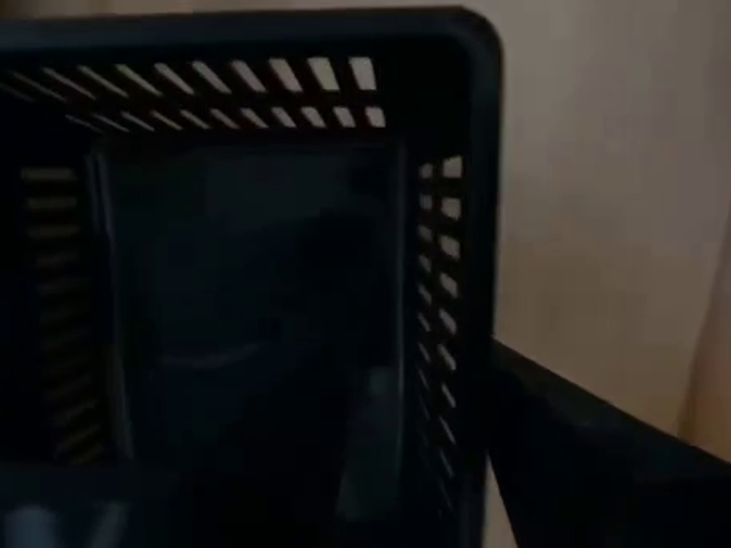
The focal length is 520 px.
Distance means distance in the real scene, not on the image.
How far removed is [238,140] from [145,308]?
53 millimetres

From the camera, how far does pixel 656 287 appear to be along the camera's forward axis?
0.131 metres

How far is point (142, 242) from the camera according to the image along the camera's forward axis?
14.1 cm

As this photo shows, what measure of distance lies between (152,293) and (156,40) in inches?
3.11

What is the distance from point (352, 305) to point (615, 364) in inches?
2.83

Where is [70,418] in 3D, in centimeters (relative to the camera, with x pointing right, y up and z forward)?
(-7.6, -3.7, 13.3)

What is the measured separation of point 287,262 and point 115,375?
0.194 ft

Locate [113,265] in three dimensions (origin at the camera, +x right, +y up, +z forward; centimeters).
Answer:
(-6.9, 0.2, 14.2)

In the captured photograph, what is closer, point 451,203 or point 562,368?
point 451,203

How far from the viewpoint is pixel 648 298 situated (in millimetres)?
132

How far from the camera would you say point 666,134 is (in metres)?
0.126

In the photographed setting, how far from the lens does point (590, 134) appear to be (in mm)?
127

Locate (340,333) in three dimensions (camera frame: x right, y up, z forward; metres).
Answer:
(-0.007, -0.016, 0.141)

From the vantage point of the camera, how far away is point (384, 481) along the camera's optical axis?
14.5 centimetres

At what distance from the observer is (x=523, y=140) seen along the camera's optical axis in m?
0.129

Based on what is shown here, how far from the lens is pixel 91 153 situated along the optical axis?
136 millimetres

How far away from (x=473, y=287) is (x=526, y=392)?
18 mm

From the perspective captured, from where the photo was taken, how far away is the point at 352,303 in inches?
5.50

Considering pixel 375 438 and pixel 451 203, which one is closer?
pixel 451 203

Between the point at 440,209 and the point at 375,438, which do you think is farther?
the point at 375,438

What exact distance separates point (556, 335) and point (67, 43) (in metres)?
0.123
